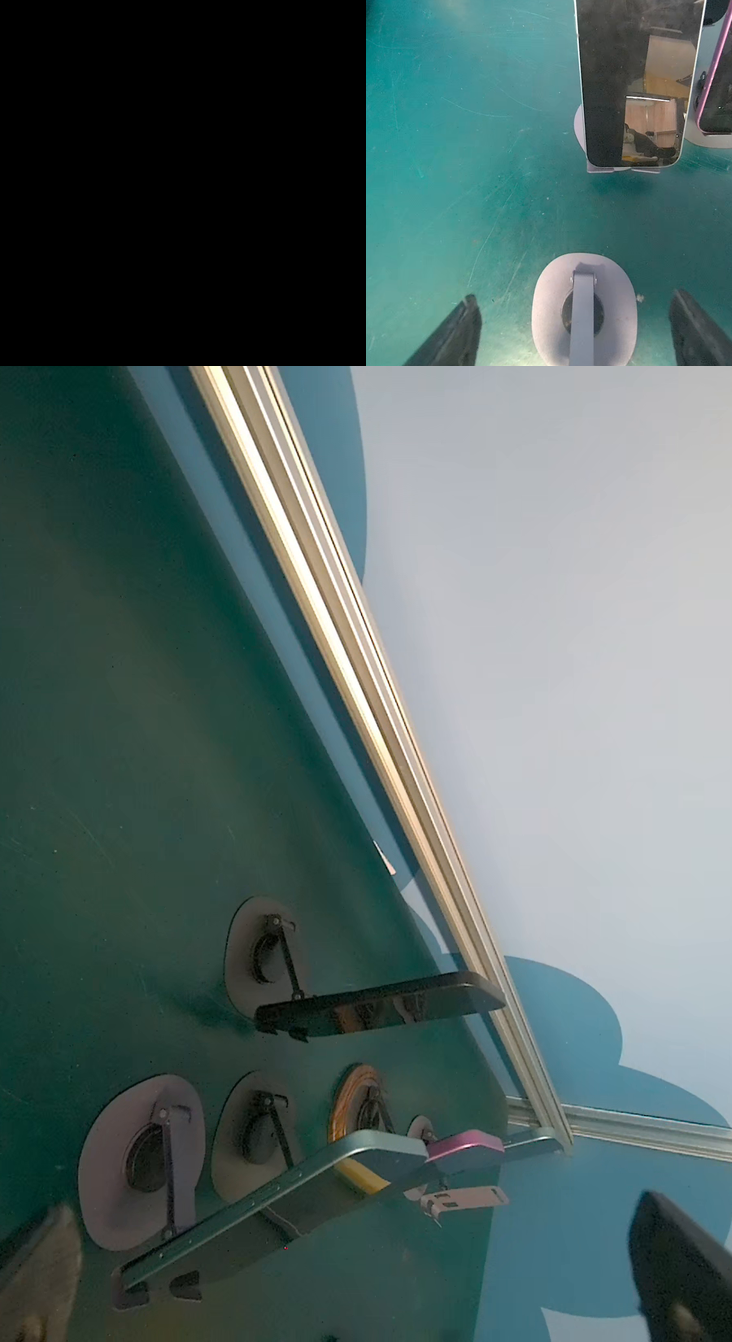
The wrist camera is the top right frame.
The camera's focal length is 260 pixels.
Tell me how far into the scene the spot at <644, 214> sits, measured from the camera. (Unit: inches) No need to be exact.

9

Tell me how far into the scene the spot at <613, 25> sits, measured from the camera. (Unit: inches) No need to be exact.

6

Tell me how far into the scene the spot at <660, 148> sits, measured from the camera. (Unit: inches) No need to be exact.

7

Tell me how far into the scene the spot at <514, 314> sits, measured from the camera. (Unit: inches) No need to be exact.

9

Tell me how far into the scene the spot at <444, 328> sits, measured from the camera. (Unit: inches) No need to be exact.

3

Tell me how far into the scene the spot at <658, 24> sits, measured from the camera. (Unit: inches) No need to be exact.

5

